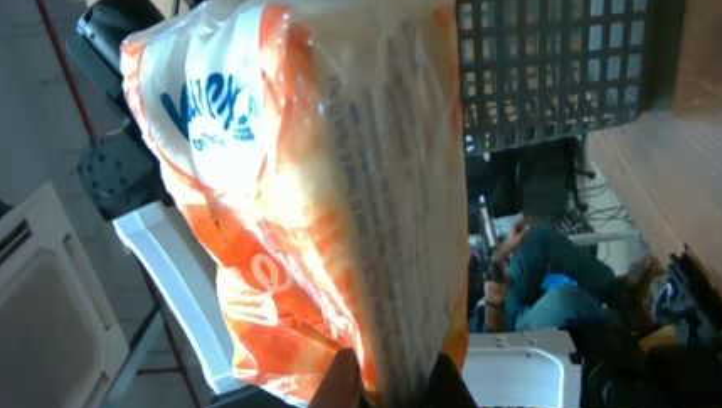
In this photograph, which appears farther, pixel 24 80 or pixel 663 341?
pixel 24 80

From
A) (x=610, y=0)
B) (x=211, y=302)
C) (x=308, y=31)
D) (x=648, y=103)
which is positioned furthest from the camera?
(x=648, y=103)

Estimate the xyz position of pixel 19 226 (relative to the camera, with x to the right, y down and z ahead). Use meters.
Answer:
(-1.720, 0.110, 2.927)

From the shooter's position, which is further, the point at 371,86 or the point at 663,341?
the point at 663,341

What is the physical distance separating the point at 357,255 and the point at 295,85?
0.92 inches

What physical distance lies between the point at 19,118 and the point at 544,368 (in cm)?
406.8

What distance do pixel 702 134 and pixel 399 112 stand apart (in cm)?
56.6

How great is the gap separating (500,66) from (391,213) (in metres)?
0.537

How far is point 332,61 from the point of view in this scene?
0.065 meters

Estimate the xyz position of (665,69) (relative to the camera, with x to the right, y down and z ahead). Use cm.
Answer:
(35.0, -15.3, 58.8)

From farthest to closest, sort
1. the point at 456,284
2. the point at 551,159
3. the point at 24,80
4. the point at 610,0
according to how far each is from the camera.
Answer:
the point at 24,80
the point at 551,159
the point at 610,0
the point at 456,284

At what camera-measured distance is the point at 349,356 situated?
8.3cm

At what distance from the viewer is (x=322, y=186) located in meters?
0.069

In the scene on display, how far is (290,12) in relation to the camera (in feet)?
0.229

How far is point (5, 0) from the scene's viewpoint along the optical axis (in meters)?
3.502

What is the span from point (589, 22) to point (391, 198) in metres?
0.563

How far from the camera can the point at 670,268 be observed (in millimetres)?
570

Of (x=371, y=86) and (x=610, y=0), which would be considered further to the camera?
(x=610, y=0)

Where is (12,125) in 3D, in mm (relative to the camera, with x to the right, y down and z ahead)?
(-2244, -513, 3716)

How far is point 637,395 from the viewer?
46.9 cm

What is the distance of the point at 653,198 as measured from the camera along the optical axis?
65.2 centimetres

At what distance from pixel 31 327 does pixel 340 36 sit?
11.136ft

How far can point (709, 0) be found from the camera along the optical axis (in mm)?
487
